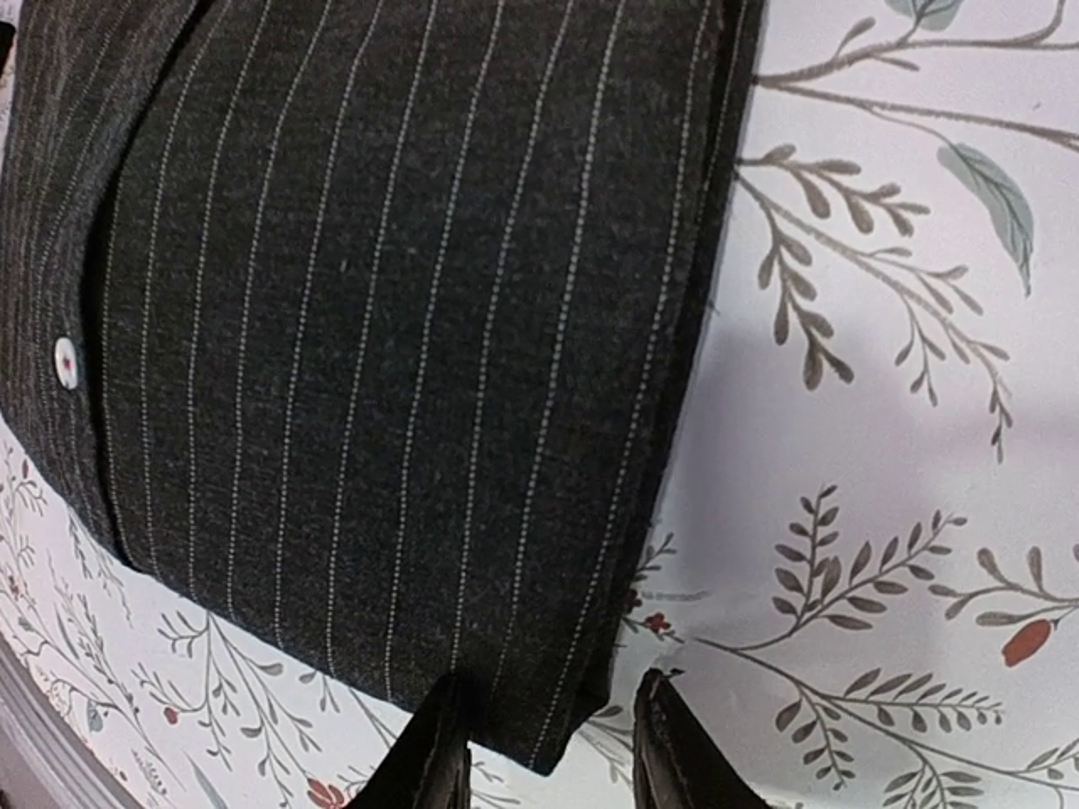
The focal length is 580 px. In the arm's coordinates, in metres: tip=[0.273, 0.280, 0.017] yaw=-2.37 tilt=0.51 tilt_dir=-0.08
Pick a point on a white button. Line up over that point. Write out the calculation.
White button: pixel (64, 349)
Going straight down, the gripper lands at: (555, 687)
Offset right in the image ≈ -0.100 m
Offset up in the image ≈ 0.065 m
Image right, in the arm's axes = (cos(yaw), sin(yaw)) = (cos(-2.37), sin(-2.37)) = (-0.717, -0.697)
Image up, in the arm's axes = (-sin(yaw), cos(yaw)) = (0.697, -0.717)
Move = offset right × image right + offset up × image up = -0.100 × (-0.717, -0.697) + 0.065 × (0.697, -0.717) = (0.117, 0.023) m
New position = tip + move = (0.273, 0.280) + (0.117, 0.023) = (0.390, 0.303) m
Length of the move = √(0.117² + 0.023²) = 0.119 m
Lined up before moving (within 0.02 m)? 0.119 ≥ 0.02, so no
